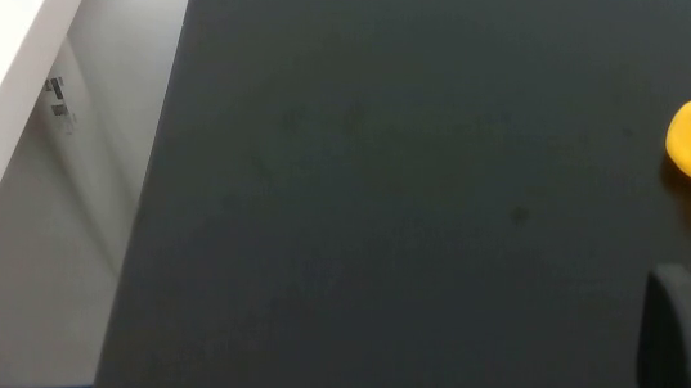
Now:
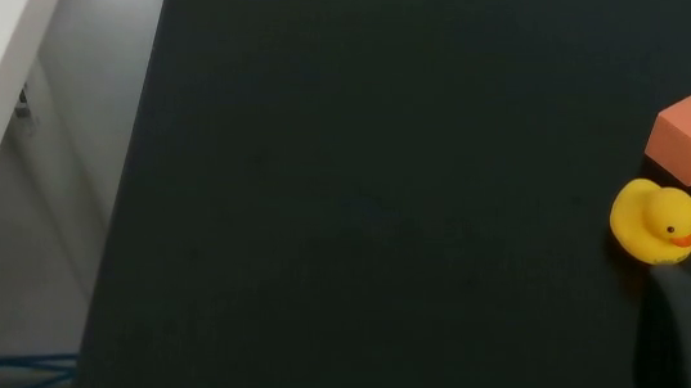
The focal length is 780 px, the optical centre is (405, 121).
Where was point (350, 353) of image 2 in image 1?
[399, 283]
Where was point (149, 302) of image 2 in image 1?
[188, 246]
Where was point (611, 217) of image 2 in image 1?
[667, 142]
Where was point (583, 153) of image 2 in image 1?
[631, 88]
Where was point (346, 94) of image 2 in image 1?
[380, 50]
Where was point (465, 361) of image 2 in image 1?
[522, 285]
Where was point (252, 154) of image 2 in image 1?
[287, 109]
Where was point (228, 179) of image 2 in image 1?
[264, 132]
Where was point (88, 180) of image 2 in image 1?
[128, 188]
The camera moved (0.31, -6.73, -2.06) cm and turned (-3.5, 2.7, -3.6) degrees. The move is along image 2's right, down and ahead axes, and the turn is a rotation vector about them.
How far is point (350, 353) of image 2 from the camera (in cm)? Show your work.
Same point in image 1: (399, 283)
Lens distortion: small
Corrected for the turn = (399, 283) rotated by (3.5, -2.7, 3.6) degrees = (354, 232)
Parallax in y = 232 - 353 = -121 px
Pixels from centre = 232 - 121 = 111 px
Depth = (focal length * move down - pixels from centre * move ahead) / parallax = (780 * (-6.73) - 111 * (-2.06)) / (-121) = (-5249.4 - (-228.66)) / (-121) = -5020.74 / (-121) = 41.5 cm
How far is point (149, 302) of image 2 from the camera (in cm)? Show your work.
Same point in image 1: (188, 246)
Lens distortion: small
Corrected for the turn = (188, 246) rotated by (3.5, -2.7, 3.6) degrees = (144, 184)
Parallax in y = 184 - 302 = -118 px
Pixels from centre = 184 - 121 = 63 px
Depth = (focal length * move down - pixels from centre * move ahead) / parallax = (780 * (-6.73) - 63 * (-2.06)) / (-118) = (-5249.4 - (-129.78)) / (-118) = -5119.62 / (-118) = 43.4 cm
